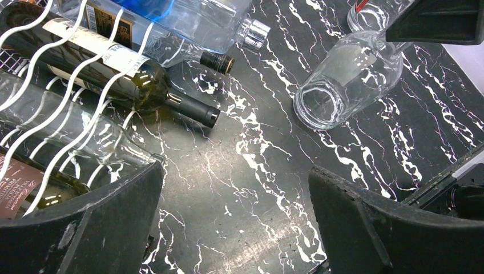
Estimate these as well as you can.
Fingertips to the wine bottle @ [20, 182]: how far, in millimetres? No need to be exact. 242
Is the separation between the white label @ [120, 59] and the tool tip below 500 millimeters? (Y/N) Y.
